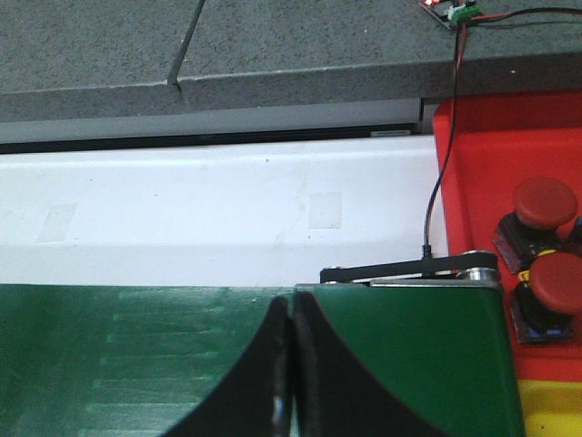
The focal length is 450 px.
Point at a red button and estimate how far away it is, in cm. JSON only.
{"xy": [555, 272], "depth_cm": 26.0}
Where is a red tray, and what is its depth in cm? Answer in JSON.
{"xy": [512, 137], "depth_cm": 41.4}
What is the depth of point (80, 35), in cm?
47.7
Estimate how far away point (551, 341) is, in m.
0.294
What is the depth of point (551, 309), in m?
0.257
